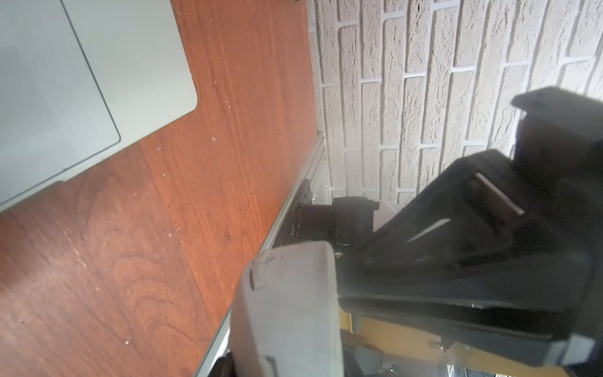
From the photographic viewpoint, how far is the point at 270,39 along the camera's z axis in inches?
15.85

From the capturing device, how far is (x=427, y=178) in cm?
75.1

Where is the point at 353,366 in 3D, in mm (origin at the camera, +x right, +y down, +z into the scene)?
(15, 48, 83)

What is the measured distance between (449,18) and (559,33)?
0.614 ft

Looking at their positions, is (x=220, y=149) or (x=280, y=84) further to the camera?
(x=280, y=84)

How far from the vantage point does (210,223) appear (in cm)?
26.6

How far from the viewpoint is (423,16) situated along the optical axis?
0.586m

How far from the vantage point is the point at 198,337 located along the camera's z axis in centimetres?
24.8

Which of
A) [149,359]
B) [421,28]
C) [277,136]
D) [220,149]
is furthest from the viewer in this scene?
[421,28]

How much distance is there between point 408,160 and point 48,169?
2.364 ft

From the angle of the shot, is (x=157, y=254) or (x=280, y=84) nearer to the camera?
(x=157, y=254)

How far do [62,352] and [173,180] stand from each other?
11.8 centimetres

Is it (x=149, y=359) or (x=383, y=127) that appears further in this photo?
(x=383, y=127)

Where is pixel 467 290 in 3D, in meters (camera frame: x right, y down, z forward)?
(0.066, 0.038, 0.118)

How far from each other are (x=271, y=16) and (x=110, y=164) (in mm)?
330

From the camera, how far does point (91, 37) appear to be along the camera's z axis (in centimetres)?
15.2

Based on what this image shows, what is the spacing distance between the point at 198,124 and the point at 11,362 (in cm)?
18.3

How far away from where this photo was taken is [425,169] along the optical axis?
29.12 inches

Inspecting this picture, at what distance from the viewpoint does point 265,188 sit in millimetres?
393

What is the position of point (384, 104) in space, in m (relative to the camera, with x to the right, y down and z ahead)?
(0.189, -0.178, 0.683)

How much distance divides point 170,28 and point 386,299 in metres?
0.219

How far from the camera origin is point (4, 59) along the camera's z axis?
0.379 ft

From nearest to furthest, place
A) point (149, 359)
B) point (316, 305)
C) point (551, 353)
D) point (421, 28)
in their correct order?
1. point (316, 305)
2. point (551, 353)
3. point (149, 359)
4. point (421, 28)
